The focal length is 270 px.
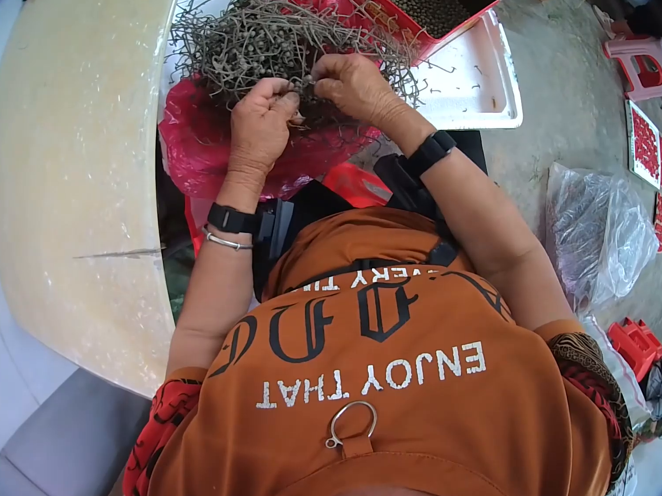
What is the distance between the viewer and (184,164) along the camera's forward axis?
1.147 feet

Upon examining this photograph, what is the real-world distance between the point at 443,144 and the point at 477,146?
256 millimetres

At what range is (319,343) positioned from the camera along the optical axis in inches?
6.78

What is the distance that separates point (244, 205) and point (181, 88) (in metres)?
0.253

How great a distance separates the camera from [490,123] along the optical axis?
0.334 meters

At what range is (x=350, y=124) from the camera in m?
0.339

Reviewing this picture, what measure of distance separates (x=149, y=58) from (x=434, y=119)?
0.373 meters

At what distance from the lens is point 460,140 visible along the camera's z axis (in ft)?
1.340

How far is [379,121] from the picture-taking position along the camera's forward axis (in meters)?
0.252

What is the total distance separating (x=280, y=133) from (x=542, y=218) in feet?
3.687

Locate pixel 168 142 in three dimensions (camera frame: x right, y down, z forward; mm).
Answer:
(-241, -160, 329)

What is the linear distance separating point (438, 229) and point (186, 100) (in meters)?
0.406

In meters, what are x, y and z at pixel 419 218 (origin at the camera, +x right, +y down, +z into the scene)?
(0.108, -0.036, 0.315)

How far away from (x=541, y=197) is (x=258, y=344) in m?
1.191

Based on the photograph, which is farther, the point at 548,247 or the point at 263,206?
the point at 548,247

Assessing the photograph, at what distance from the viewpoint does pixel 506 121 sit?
33.1cm

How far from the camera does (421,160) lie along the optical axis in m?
0.262

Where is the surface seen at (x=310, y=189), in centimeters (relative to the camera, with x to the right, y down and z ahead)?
(-3.5, -9.9, 44.7)

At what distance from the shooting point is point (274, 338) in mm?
180
